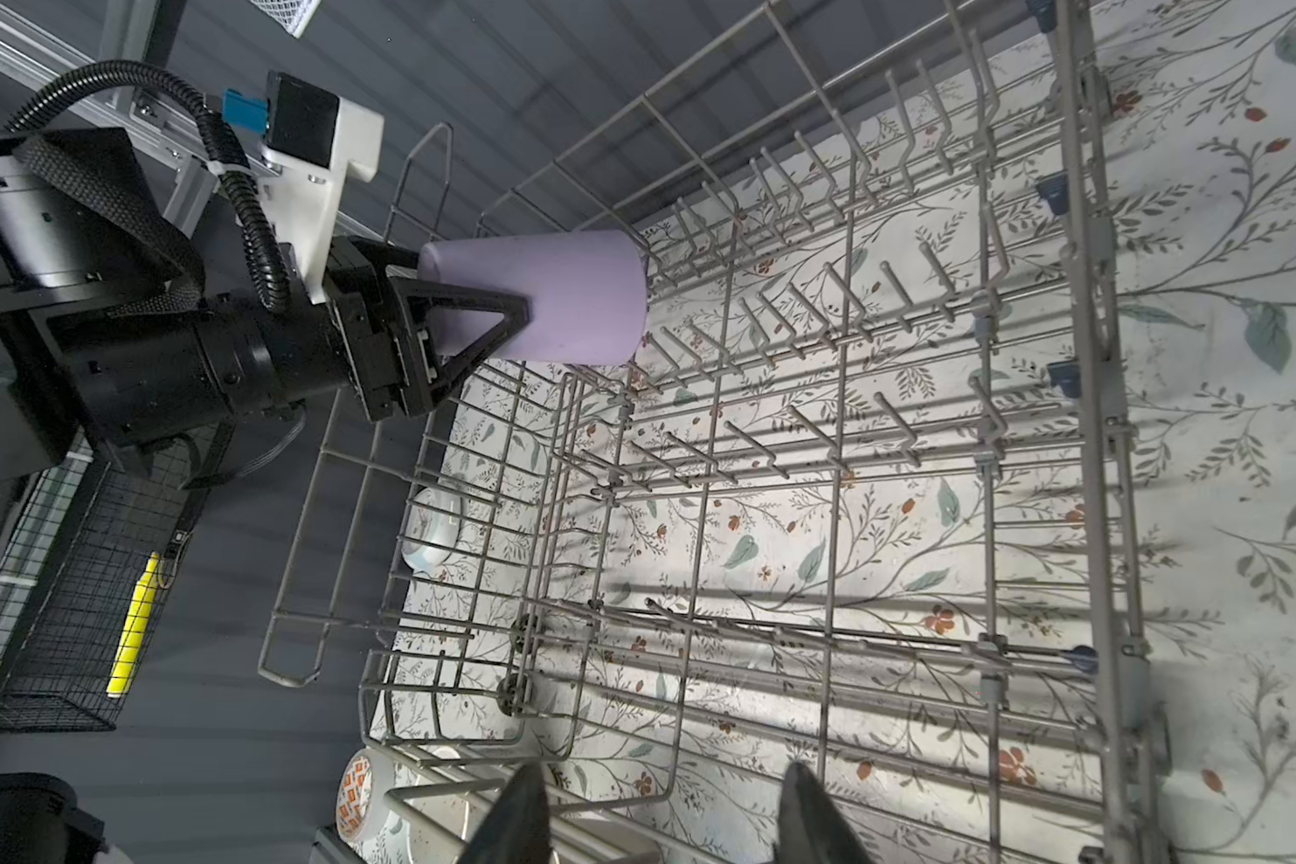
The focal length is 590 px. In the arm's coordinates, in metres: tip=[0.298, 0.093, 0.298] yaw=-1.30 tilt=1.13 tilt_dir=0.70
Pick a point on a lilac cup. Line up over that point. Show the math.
Lilac cup: at (571, 297)
Where the gripper would land: (1039, 793)
Offset right in the image ≈ -0.148 m
Offset up in the image ≈ 0.254 m
Image right, in the arm's axes = (cos(yaw), sin(yaw)) = (cos(-1.30), sin(-1.30)) = (0.267, -0.964)
Image up, in the arm's axes = (-sin(yaw), cos(yaw)) = (0.964, 0.267)
Move = offset right * image right + offset up * image up = -0.148 * (0.267, -0.964) + 0.254 * (0.964, 0.267) = (0.205, 0.210) m
Goal = tip + move = (0.298, 0.093) + (0.205, 0.210) = (0.503, 0.303) m
Distance to move = sqrt(0.205^2 + 0.210^2) = 0.293 m
Lined up before moving (within 0.02 m)? 0.293 >= 0.02, so no
